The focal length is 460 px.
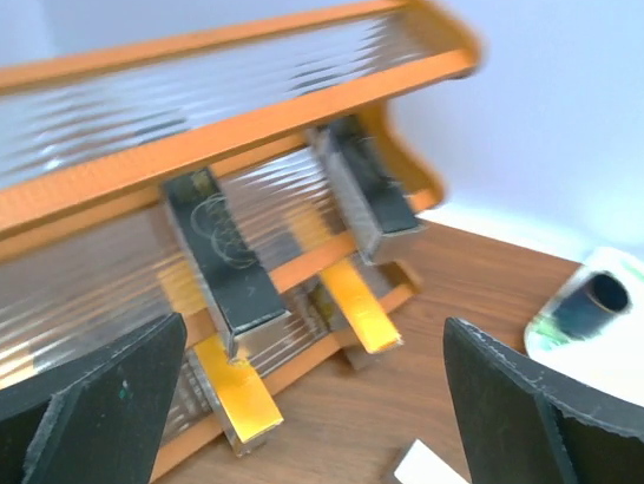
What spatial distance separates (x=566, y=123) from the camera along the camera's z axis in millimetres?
561

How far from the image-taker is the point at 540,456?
77 millimetres

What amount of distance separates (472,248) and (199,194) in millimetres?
445

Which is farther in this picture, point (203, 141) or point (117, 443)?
point (203, 141)

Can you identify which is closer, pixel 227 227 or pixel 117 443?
pixel 117 443

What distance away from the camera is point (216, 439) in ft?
1.44

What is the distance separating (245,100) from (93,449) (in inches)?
10.23

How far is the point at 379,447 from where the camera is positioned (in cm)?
46.8

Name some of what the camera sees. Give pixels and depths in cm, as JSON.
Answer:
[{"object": "shelf", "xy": [190, 142], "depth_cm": 25.3}]

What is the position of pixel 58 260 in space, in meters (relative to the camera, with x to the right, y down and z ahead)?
(-0.195, 0.014, 0.345)

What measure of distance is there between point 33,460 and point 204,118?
0.24m

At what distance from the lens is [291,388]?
1.588ft

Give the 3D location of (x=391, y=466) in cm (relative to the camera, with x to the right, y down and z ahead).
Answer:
(7.0, 22.9, 45.9)

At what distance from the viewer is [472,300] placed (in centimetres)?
60.6

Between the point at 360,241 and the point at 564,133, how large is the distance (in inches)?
13.89

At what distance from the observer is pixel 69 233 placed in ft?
1.15

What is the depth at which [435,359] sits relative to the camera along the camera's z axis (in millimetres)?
542

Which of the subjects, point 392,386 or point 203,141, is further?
point 392,386
